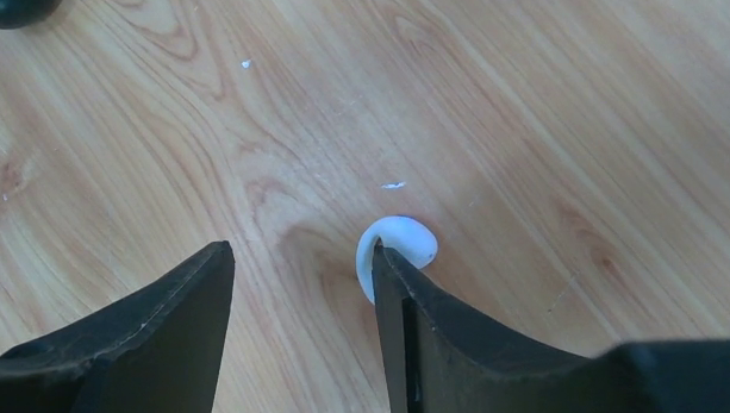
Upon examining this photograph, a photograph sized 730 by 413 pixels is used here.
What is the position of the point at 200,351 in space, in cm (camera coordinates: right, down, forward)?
(-3.4, 3.0, 10.5)

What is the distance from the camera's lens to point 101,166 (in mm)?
186

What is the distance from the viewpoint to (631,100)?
0.473 ft

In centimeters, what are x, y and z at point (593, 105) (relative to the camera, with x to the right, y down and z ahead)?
(6.3, -2.8, 14.6)

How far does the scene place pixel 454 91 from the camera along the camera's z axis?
155 millimetres

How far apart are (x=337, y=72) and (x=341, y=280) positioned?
0.221ft

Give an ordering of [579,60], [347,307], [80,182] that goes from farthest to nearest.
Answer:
1. [80,182]
2. [347,307]
3. [579,60]

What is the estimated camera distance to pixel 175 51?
0.573 ft

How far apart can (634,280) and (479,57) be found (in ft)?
0.251

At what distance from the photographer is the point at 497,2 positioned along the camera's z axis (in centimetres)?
15.0

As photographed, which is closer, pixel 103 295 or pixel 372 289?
pixel 372 289

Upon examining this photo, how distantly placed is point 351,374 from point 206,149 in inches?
3.59

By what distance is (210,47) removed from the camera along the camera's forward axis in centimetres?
17.2

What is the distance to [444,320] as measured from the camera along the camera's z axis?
8.7 centimetres

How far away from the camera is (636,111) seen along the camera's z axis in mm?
144

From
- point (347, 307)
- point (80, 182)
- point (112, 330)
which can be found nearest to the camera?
point (112, 330)

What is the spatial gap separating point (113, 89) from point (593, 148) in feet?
0.535

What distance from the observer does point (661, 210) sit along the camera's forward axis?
14.5cm

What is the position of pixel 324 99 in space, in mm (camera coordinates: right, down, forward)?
(-13, -35, 164)

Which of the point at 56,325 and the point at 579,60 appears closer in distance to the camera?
the point at 579,60

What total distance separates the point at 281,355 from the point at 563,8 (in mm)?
139

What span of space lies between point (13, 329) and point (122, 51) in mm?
125

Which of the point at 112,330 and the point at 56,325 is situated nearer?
the point at 112,330
